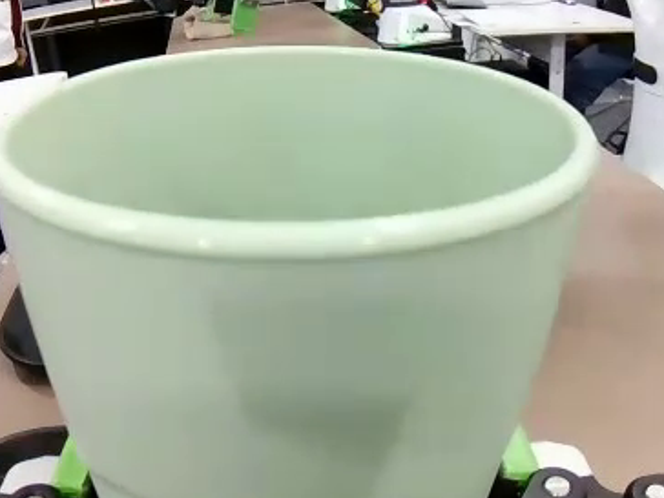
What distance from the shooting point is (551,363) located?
0.362 m

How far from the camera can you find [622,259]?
0.453 m

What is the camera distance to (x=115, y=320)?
6.4 cm

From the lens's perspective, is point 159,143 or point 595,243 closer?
point 159,143

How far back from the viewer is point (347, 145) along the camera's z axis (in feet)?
0.414

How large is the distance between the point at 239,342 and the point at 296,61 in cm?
7.4

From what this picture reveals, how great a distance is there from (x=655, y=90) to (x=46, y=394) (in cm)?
78.2

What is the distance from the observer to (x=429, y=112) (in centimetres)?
11.8

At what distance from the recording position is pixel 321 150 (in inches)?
5.02

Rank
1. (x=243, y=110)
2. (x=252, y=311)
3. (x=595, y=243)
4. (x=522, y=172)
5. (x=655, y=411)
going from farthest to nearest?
(x=595, y=243) → (x=655, y=411) → (x=243, y=110) → (x=522, y=172) → (x=252, y=311)

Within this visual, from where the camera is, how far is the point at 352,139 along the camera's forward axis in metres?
0.126

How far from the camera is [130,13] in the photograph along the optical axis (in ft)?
12.643

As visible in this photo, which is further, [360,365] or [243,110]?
[243,110]

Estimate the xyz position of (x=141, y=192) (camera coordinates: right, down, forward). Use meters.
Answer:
(-0.035, -0.010, 0.117)

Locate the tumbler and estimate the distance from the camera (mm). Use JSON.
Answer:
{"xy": [287, 331], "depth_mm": 61}

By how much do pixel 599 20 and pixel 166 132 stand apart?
2.159 meters

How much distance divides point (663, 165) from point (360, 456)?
2.845 feet

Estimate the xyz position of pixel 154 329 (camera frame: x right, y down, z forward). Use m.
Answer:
(-0.017, 0.008, 0.063)
